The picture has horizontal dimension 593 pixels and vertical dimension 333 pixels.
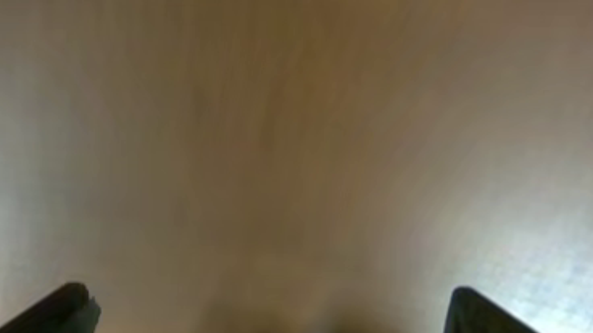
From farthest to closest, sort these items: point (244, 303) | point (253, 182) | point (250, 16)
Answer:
point (244, 303) → point (253, 182) → point (250, 16)

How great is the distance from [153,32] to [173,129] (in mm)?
34

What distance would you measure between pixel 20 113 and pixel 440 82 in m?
0.148

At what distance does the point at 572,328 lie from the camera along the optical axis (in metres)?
0.208

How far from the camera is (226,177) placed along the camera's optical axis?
189mm

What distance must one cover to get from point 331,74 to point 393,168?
0.131ft

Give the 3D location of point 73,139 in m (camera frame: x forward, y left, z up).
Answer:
(0.186, 0.081, 0.010)

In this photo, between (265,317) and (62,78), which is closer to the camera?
(62,78)

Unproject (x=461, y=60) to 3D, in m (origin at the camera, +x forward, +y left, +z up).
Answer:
(0.170, -0.053, 0.035)

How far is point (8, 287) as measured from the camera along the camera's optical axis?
0.213m

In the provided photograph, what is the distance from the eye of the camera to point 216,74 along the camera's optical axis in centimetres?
17.5

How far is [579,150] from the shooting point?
0.180 metres

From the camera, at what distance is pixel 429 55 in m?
0.170

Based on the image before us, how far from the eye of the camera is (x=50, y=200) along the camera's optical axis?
0.643 feet

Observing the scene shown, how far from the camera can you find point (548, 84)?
17.2 centimetres

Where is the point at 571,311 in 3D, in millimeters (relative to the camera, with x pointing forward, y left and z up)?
(205, -102, -53)

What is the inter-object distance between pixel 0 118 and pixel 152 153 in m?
0.057

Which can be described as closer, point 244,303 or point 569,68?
point 569,68

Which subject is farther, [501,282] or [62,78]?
[501,282]

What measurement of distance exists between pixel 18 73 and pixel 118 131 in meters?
0.040

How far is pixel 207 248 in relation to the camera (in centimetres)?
20.1

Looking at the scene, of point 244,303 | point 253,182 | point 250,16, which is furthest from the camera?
point 244,303

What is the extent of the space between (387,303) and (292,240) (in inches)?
1.76
